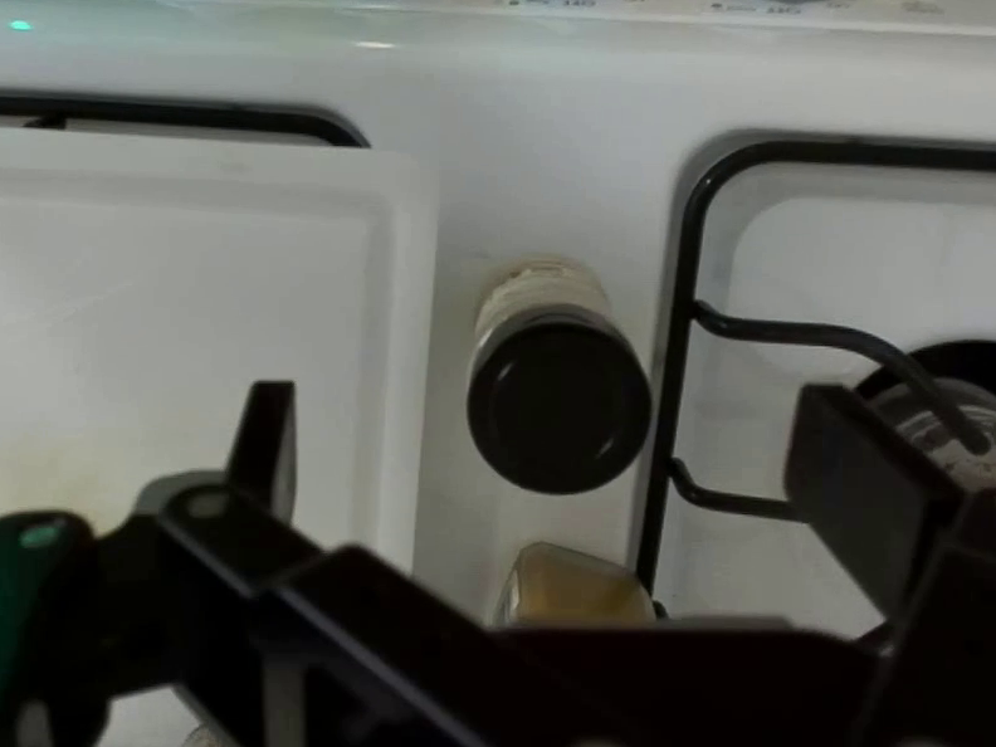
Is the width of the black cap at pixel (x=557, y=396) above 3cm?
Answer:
Yep.
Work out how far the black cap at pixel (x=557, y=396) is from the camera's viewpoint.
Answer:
Approximately 23.1cm.
